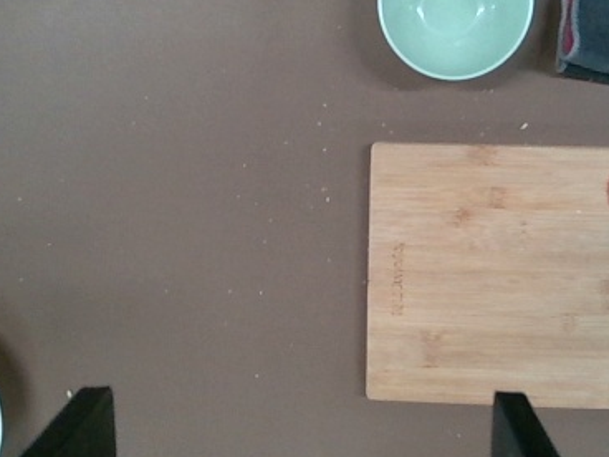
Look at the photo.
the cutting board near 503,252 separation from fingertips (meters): 0.422
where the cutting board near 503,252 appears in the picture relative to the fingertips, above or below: above
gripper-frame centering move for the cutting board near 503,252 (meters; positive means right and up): 0.148, -0.055
